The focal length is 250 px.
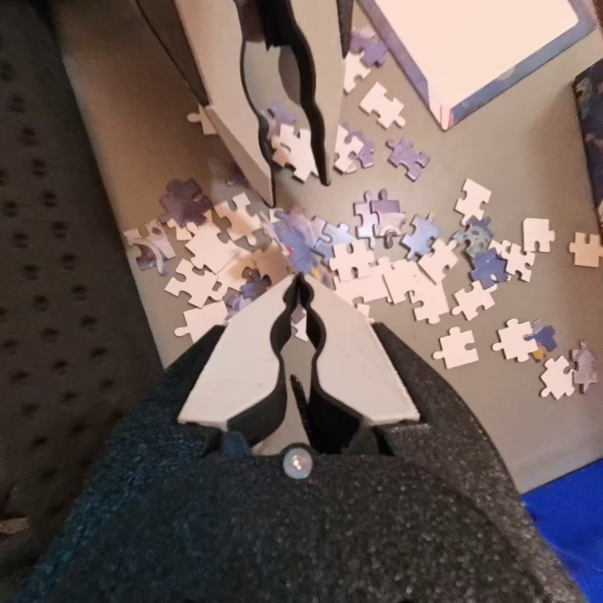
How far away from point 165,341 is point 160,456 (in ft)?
0.498

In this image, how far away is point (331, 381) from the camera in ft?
0.240

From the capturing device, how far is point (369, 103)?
0.725 feet

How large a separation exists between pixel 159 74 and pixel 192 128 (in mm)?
48

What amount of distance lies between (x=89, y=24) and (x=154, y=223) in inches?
6.24

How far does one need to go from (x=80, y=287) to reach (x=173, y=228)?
2.84 inches

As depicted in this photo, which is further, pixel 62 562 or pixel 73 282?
pixel 73 282

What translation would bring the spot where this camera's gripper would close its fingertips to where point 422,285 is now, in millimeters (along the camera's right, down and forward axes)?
(106, 2, 67)

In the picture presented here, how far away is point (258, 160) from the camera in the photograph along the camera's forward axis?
146 mm

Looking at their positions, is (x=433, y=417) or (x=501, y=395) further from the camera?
(x=501, y=395)

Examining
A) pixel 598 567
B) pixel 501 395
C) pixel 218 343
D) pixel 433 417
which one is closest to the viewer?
pixel 433 417

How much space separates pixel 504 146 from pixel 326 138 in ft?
0.664

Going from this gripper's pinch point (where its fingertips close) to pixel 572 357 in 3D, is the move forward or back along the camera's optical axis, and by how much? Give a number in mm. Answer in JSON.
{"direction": "forward", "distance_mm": 85}

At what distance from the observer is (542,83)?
24.8cm

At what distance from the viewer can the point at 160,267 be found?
19.2 centimetres

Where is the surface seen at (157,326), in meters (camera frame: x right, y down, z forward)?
(-0.108, 0.019, 0.190)

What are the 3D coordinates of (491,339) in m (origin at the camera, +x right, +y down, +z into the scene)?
(0.171, 0.034, 0.228)

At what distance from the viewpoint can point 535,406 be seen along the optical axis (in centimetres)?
23.1

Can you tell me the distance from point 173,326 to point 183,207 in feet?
0.301

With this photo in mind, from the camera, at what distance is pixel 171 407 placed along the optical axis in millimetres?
66

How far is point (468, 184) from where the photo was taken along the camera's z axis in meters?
0.231

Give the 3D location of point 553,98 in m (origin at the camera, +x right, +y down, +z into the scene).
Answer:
(0.249, -0.200, 0.249)

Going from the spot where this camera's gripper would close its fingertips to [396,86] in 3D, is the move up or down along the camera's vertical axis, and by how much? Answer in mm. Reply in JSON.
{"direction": "up", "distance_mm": 178}

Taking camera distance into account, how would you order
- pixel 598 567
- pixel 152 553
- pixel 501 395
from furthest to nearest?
pixel 501 395 → pixel 598 567 → pixel 152 553

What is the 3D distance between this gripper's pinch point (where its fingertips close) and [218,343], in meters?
0.077

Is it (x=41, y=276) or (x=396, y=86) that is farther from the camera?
(x=396, y=86)

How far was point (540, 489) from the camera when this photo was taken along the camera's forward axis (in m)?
0.222
